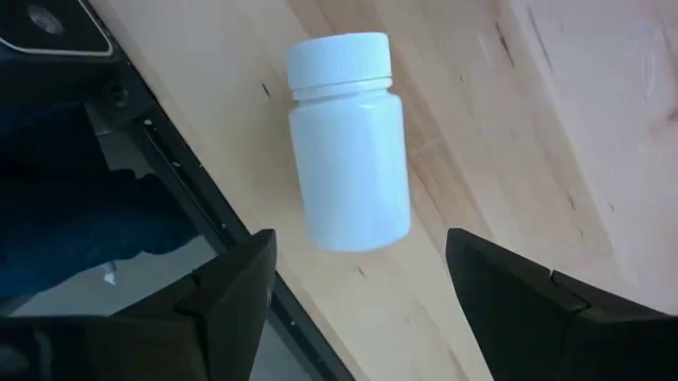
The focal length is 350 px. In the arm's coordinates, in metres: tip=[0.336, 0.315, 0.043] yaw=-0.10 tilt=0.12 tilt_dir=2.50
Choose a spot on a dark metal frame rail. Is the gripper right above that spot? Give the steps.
Dark metal frame rail: at (201, 201)
Spot straight below the gripper: (370, 240)
Error right in the image ≈ -0.075 m
Error up in the image ≈ -0.002 m
Image right, in the arm's axes = (cos(yaw), sin(yaw)) = (cos(-0.10), sin(-0.10)) = (0.995, -0.100)
Image up, in the arm's axes = (-sin(yaw), cos(yaw)) = (0.100, 0.995)
Move = error right * image right + error up * image up = -0.075 * (0.995, -0.100) + (-0.002) * (0.100, 0.995) = (-0.075, 0.006) m
Target = tip + move = (0.336, 0.315) + (-0.075, 0.006) = (0.261, 0.321) m
Distance to move = sqrt((-0.075)^2 + 0.006^2) = 0.075 m
Lined up (within 0.02 m)? 0.075 >= 0.02, so no
